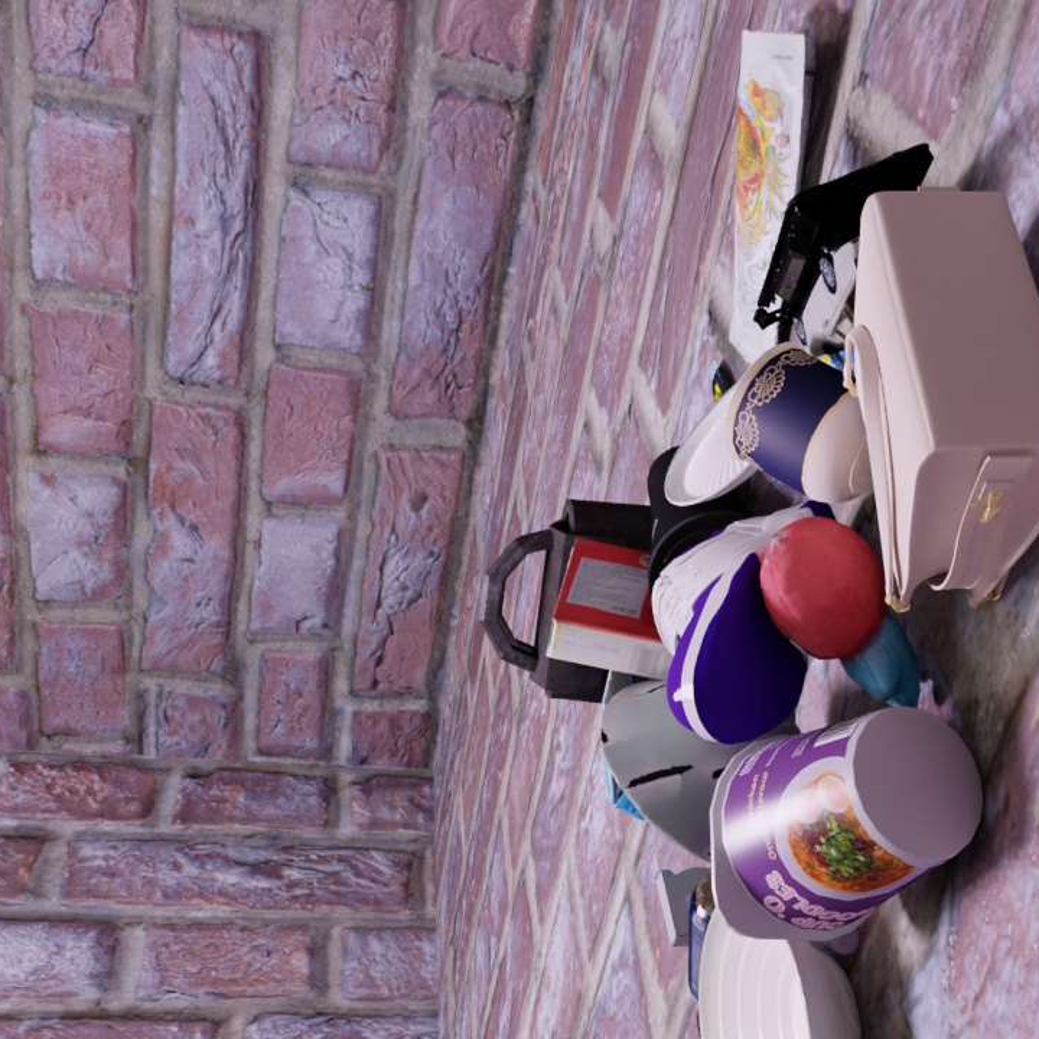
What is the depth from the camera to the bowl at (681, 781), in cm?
83.7
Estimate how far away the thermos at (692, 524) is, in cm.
110.7
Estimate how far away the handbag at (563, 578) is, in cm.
128.6
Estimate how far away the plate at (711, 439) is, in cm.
103.3
